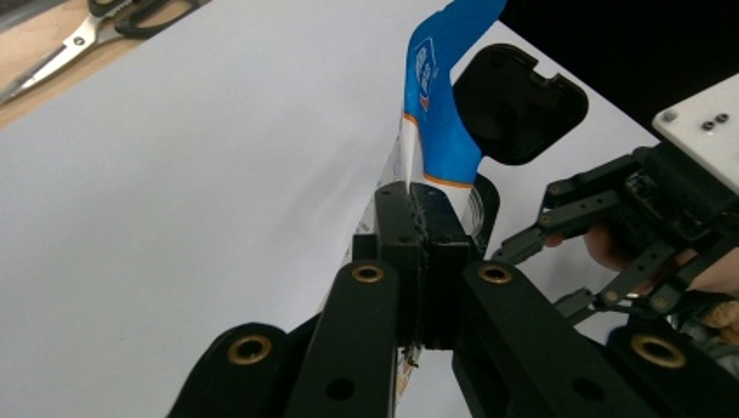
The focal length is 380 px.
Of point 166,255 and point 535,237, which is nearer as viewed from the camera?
point 535,237

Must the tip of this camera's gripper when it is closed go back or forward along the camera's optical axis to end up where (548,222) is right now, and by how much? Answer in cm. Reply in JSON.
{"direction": "forward", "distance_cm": 12.0}

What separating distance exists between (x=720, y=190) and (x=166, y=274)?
1.054 feet

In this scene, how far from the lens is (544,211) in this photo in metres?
0.240

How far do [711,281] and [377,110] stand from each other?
27.9 cm

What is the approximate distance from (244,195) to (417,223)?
0.229 m

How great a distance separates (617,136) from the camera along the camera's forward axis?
18.39 inches

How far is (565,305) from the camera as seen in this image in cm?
22.5

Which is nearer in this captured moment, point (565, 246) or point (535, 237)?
point (535, 237)

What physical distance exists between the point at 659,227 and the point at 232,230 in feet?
0.897

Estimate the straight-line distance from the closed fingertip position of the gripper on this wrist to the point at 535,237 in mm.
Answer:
153

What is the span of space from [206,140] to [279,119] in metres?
0.064

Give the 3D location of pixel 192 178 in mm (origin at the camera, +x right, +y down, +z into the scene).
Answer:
(-135, -24, 288)

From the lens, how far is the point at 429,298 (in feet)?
0.276

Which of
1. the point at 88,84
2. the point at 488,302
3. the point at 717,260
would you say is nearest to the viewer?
the point at 488,302

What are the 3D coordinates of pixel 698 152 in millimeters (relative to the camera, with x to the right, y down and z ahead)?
(151, -26, 173)

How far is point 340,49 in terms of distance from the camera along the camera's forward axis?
0.385 m

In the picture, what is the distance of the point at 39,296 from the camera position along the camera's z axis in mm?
231

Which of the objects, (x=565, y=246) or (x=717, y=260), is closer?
(x=717, y=260)

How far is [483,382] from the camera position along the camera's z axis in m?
0.072

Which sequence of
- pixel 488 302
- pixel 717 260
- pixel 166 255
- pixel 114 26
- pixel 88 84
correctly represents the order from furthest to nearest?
1. pixel 114 26
2. pixel 88 84
3. pixel 166 255
4. pixel 717 260
5. pixel 488 302

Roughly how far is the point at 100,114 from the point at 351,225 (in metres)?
0.211

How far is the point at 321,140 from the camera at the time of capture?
1.104ft

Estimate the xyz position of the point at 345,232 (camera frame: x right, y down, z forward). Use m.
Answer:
(-0.019, 0.019, 0.310)

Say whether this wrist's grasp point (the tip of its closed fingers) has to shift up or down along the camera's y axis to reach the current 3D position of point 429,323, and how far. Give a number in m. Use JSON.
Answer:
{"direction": "down", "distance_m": 0.024}

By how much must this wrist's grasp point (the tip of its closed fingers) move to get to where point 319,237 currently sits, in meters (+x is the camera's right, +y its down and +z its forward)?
(-0.049, 0.021, 0.189)

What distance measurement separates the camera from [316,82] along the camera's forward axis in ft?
1.179
